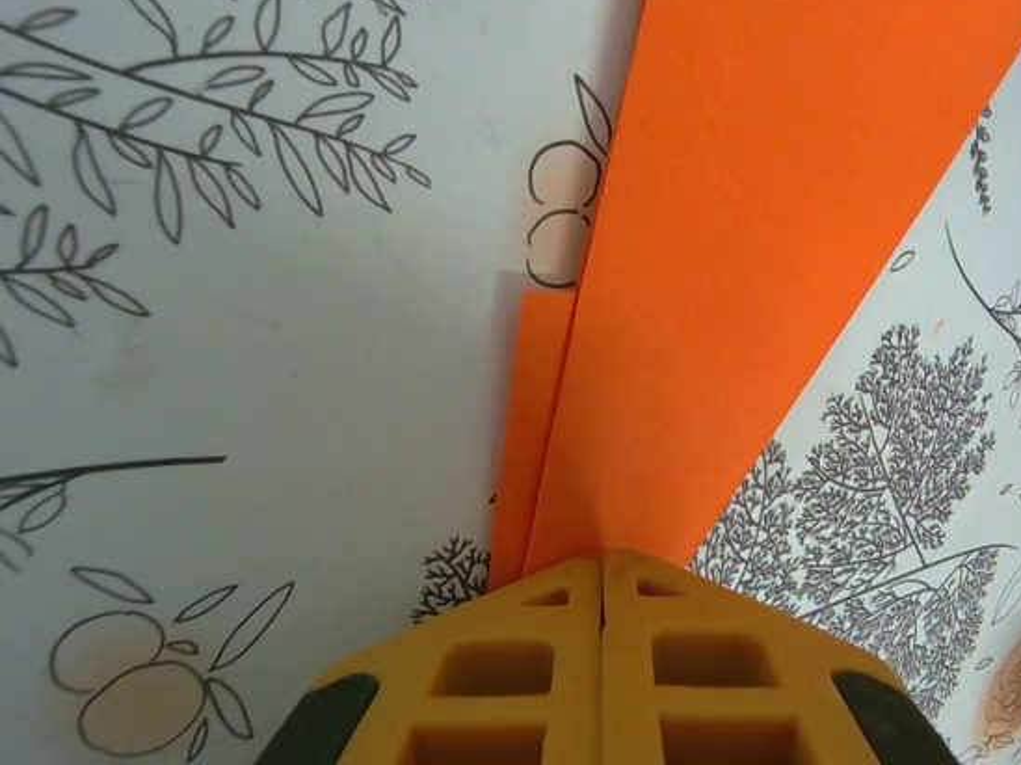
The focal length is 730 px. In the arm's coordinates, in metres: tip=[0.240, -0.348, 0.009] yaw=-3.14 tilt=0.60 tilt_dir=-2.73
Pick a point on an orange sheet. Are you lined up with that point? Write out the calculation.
Orange sheet: at (837, 19)
Where the gripper would land if lowered vertically: (593, 583)
Offset right in the image ≈ 0.032 m
Offset up in the image ≈ 0.070 m
Image right, in the arm's axes = (cos(yaw), sin(yaw)) = (cos(-3.14), sin(-3.14)) = (-1.000, -0.002)
Image up, in the arm's axes = (-sin(yaw), cos(yaw)) = (0.002, -1.000)
Move = offset right · image right + offset up · image up = 0.032 · (-1.000, -0.002) + 0.070 · (0.002, -1.000) = (-0.032, -0.070) m
New position = tip + move = (0.240, -0.348) + (-0.032, -0.070) = (0.208, -0.418) m
Length of the move = √((-0.032)² + (-0.070)²) = 0.077 m
Lined up (within 0.02 m)? 0.077 ≥ 0.02, so no
